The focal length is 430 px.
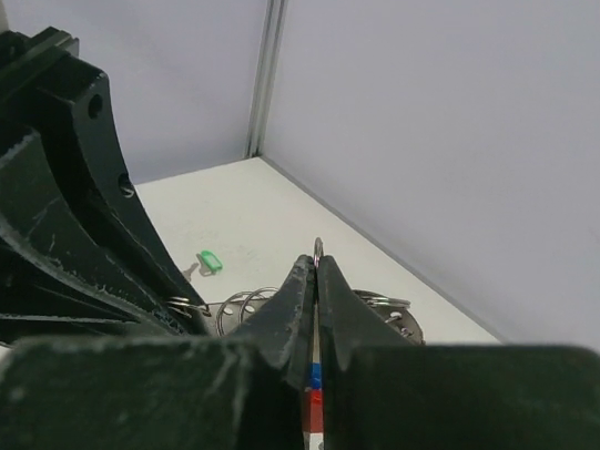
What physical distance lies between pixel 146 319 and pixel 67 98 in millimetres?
81

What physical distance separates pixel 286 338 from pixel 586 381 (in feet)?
0.178

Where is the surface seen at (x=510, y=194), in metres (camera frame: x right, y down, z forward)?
(0.323, -0.047, 0.644)

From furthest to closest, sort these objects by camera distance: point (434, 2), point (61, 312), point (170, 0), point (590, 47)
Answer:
point (170, 0) > point (434, 2) > point (590, 47) > point (61, 312)

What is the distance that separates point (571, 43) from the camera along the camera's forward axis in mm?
533

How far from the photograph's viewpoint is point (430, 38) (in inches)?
26.14

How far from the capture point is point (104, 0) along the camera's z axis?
664 mm

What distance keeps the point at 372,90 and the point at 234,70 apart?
0.308m

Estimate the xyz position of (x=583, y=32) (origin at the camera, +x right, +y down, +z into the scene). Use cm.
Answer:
(36.1, -24.4, 52.0)

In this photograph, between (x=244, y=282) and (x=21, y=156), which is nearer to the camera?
(x=21, y=156)

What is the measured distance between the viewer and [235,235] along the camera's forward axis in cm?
76.9

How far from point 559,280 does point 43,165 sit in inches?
27.28

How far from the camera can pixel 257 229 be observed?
796mm

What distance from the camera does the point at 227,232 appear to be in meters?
0.773

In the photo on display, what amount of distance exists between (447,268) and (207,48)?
2.007 feet

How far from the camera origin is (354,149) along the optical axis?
2.753 ft

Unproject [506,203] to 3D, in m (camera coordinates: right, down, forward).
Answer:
(0.321, -0.034, 0.653)

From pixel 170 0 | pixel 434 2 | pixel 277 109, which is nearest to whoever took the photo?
pixel 434 2

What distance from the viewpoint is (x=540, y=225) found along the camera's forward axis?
0.625 meters

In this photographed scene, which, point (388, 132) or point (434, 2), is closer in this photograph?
point (434, 2)

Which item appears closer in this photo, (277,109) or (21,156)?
(21,156)

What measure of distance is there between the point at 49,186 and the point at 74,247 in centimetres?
2.2

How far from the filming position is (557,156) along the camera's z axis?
58.1 cm
